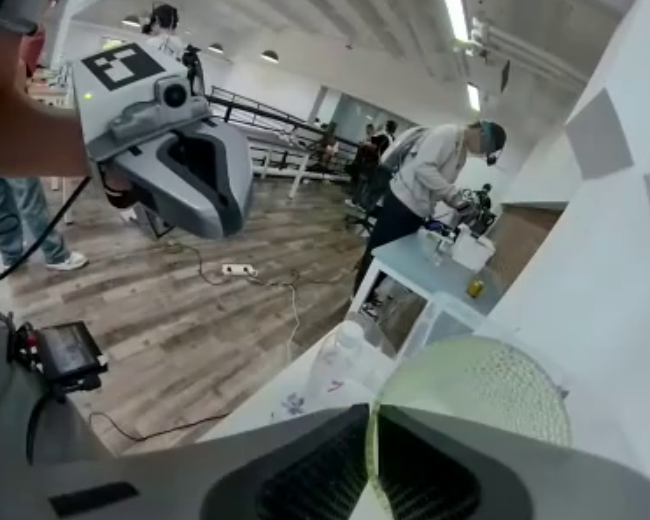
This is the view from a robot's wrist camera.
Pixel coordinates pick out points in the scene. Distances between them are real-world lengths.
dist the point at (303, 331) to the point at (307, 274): 0.73 metres.
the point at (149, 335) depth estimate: 1.28 metres.
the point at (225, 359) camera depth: 1.32 metres.
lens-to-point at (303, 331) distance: 1.71 metres.
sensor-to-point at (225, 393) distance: 1.16 metres.
